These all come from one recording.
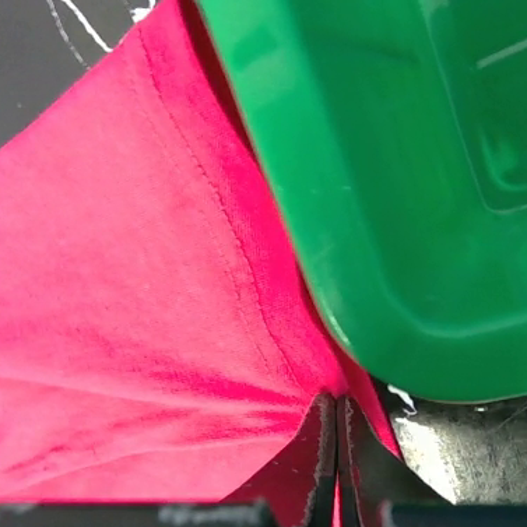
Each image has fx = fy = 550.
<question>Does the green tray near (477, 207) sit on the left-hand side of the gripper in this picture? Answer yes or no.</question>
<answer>no</answer>
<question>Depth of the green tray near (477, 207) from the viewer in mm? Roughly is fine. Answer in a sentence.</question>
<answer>That's 118 mm.</answer>
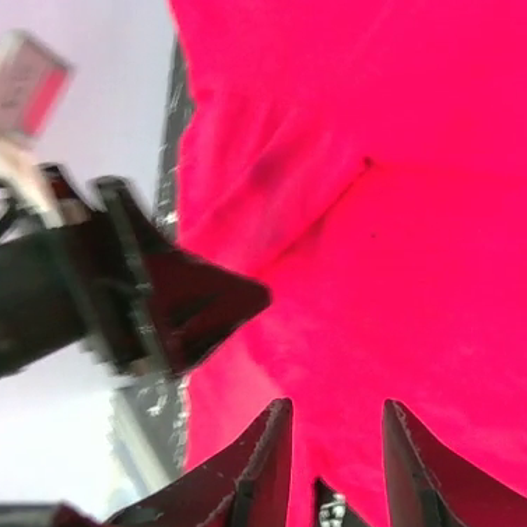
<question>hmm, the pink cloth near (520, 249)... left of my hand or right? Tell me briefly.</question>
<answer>Right, I think.</answer>
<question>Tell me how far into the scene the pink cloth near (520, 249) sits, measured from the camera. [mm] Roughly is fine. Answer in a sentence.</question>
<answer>That's 229 mm.</answer>
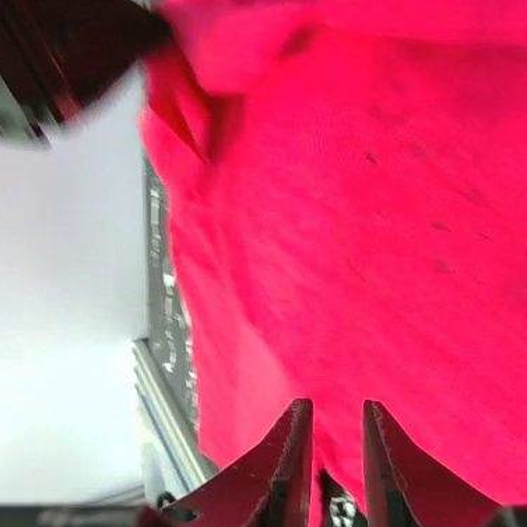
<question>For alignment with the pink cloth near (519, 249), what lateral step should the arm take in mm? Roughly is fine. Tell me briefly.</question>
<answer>Something like 54 mm to the right.</answer>
